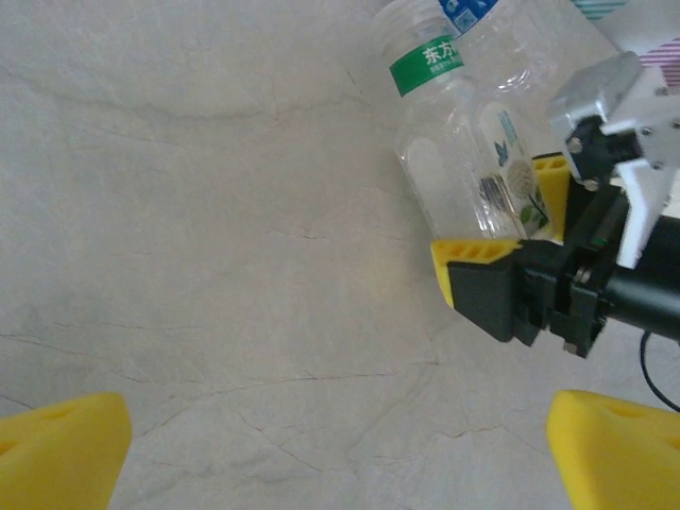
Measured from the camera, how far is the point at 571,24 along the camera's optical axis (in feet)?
1.478

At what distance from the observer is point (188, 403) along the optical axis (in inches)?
7.76

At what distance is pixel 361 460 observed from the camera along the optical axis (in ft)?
0.796

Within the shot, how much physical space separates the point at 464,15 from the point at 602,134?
168mm

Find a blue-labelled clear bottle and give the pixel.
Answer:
(483, 27)

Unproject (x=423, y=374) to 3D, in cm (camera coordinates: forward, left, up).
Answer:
(27.6, -5.9, -7.8)

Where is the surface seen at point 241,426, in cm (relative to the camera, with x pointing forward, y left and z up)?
(20.9, 4.6, -8.6)

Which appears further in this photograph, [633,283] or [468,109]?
[468,109]

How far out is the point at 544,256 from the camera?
192 mm

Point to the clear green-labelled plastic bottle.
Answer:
(457,159)

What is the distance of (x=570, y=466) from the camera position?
0.283 feet

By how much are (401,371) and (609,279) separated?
13.2 cm

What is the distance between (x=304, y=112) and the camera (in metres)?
0.253

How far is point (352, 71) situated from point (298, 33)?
0.139 ft

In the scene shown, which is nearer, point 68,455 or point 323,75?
point 68,455

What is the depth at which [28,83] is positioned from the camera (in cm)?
17.9

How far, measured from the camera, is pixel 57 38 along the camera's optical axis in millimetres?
187

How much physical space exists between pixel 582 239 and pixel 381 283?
117mm

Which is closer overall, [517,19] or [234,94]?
[234,94]
